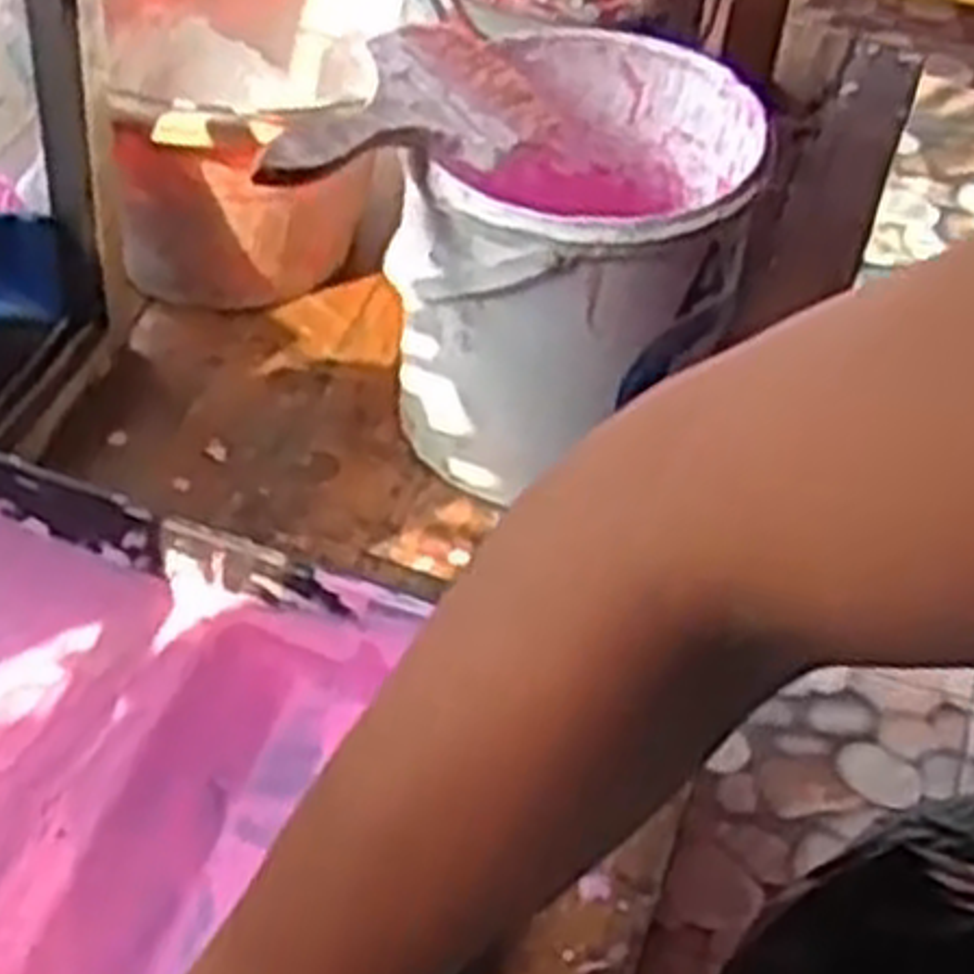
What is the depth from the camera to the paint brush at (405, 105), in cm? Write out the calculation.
Opposite edges: (267, 143), (550, 123)
True size parallel to the image plane ≈ 13.5 cm
Size in pixels = √((550 - 267)² + (143 - 123)²) = 284 px
Focal length ≈ 1680 px
Depth = focal length × true size / size in pixels = 1680 × 13.5 / 284 = 79.9 cm
